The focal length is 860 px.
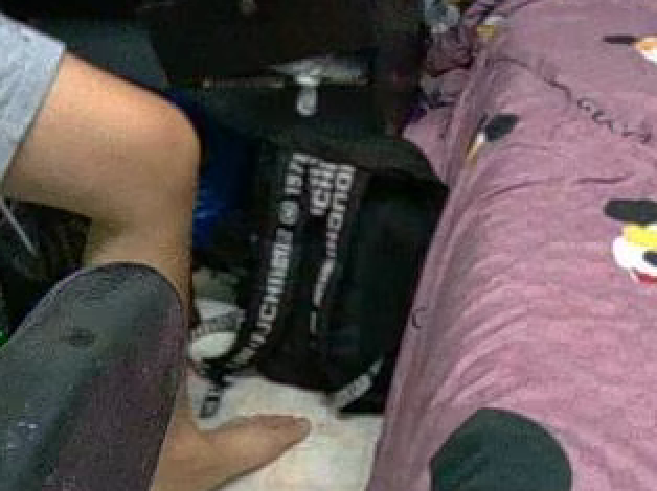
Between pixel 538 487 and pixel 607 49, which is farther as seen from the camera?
pixel 607 49

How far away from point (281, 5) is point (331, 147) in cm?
18.5

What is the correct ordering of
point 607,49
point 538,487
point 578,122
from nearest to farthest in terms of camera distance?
1. point 538,487
2. point 578,122
3. point 607,49

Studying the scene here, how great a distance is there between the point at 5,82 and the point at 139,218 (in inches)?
6.83

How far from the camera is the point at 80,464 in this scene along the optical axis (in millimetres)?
71

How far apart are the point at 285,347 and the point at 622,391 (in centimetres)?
65.9

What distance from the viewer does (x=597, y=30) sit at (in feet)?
3.76

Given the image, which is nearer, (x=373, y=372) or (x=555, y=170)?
(x=555, y=170)

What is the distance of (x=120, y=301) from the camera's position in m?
0.09

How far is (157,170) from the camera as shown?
33.28 inches

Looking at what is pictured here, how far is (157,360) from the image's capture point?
96 millimetres

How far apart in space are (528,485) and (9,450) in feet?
1.62

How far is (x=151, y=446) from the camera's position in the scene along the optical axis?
9.5 centimetres

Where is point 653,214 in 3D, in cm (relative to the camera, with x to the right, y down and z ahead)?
(30.2, -2.9, 77.2)

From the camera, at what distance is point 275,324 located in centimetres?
115.6

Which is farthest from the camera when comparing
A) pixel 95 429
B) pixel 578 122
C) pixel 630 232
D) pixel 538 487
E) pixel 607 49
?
pixel 607 49

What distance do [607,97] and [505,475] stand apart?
577mm

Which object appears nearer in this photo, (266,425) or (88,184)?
(88,184)

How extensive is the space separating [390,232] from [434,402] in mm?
494

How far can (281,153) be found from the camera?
3.682 ft

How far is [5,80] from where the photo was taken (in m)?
0.77

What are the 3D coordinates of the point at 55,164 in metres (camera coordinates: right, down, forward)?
(-0.248, -0.074, 0.797)

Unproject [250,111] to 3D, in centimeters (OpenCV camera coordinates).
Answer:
(-10.6, -17.9, 116.2)
